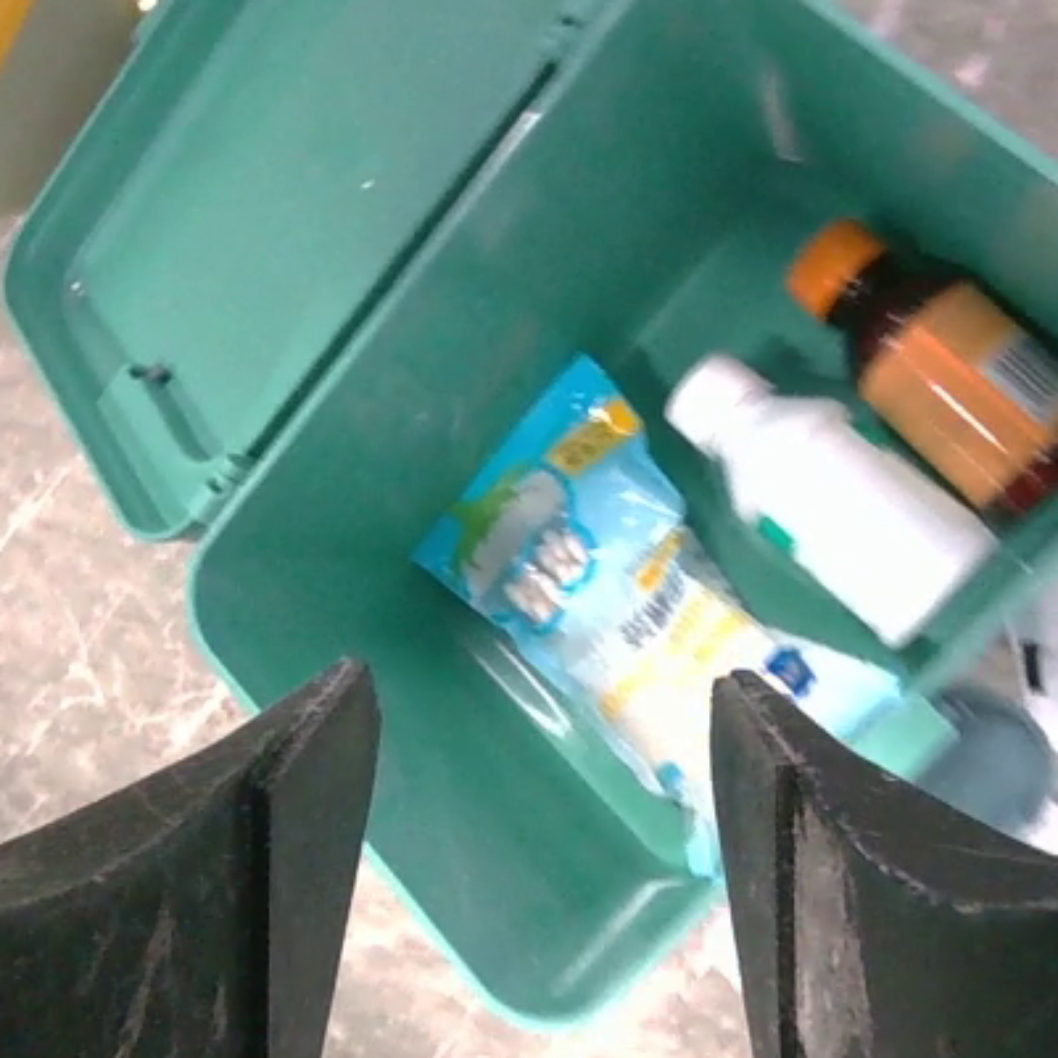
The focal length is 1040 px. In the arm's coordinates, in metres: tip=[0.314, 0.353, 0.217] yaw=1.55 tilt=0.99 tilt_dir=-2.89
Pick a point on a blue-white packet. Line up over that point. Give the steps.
Blue-white packet: pixel (565, 542)
Spot straight below the gripper: (798, 648)
Gap right in the image ≈ -0.077 m
Gap up in the image ≈ 0.033 m
Image right, in the arm's axes = (cos(yaw), sin(yaw)) = (cos(1.55), sin(1.55)) = (0.021, 1.000)
Image up, in the arm's axes = (-sin(yaw), cos(yaw)) = (-1.000, 0.021)
Move = gap right · image right + gap up · image up = -0.077 · (0.021, 1.000) + 0.033 · (-1.000, 0.021) = (-0.035, -0.076) m
New position = tip + move = (0.314, 0.353) + (-0.035, -0.076) = (0.279, 0.277) m
Distance to move = √((-0.035)² + (-0.076)²) = 0.084 m
Lined up before moving (within 0.02 m)? 0.084 ≥ 0.02, so no
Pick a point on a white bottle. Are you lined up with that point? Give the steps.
White bottle: pixel (887, 542)
Spot straight below the gripper: (798, 648)
Gap right in the image ≈ 0.027 m
Gap up in the image ≈ 0.030 m
Image right, in the arm's axes = (cos(yaw), sin(yaw)) = (cos(1.55), sin(1.55)) = (0.021, 1.000)
Image up, in the arm's axes = (-sin(yaw), cos(yaw)) = (-1.000, 0.021)
Move = gap right · image right + gap up · image up = 0.027 · (0.021, 1.000) + 0.030 · (-1.000, 0.021) = (-0.029, 0.028) m
New position = tip + move = (0.314, 0.353) + (-0.029, 0.028) = (0.285, 0.381) m
Distance to move = √((-0.029)² + 0.028²) = 0.040 m
Lined up (within 0.02 m)? 0.040 ≥ 0.02, so no
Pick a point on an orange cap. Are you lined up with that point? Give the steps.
Orange cap: pixel (829, 265)
Spot straight below the gripper: (798, 648)
Gap right in the image ≈ 0.013 m
Gap up in the image ≈ 0.111 m
Image right, in the arm's axes = (cos(yaw), sin(yaw)) = (cos(1.55), sin(1.55)) = (0.021, 1.000)
Image up, in the arm's axes = (-sin(yaw), cos(yaw)) = (-1.000, 0.021)
Move = gap right · image right + gap up · image up = 0.013 · (0.021, 1.000) + 0.111 · (-1.000, 0.021) = (-0.111, 0.015) m
New position = tip + move = (0.314, 0.353) + (-0.111, 0.015) = (0.203, 0.368) m
Distance to move = √((-0.111)² + 0.015²) = 0.112 m
Lined up (within 0.02 m)? 0.112 ≥ 0.02, so no
